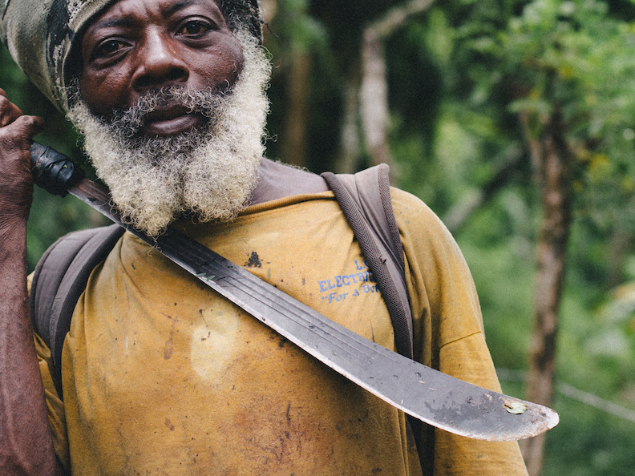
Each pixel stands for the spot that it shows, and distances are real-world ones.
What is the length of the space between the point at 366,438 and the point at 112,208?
0.62 meters

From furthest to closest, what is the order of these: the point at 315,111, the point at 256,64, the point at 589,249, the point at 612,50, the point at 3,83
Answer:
the point at 589,249, the point at 315,111, the point at 3,83, the point at 612,50, the point at 256,64

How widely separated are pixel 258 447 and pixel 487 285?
9903 millimetres

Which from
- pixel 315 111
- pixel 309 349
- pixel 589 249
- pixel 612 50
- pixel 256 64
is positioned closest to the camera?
pixel 309 349

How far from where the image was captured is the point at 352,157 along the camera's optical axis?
220 inches

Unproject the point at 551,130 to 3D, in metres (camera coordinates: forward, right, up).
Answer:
(3.38, 0.97, 0.44)

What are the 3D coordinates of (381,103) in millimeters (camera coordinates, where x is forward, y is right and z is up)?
(4115, 319, 667)

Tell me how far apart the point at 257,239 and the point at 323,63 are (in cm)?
535

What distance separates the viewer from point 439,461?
1426 millimetres

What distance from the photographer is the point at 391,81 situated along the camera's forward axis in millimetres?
7167

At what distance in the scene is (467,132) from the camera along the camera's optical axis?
8.97 meters

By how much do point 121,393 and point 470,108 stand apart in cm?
553

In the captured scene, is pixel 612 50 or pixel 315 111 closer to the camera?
pixel 612 50

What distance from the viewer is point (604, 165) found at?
348cm

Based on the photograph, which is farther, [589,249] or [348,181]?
[589,249]

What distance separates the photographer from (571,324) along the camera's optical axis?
34.8 ft

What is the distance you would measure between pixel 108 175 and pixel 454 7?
454 centimetres

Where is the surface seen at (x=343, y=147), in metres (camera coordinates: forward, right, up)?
(5.74, 0.18, 0.62)

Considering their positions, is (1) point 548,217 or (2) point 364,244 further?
(1) point 548,217

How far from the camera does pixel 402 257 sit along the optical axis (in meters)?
1.45

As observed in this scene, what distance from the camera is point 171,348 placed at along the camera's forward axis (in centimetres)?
139

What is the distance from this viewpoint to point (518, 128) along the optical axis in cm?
579

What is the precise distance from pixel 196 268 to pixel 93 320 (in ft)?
0.73
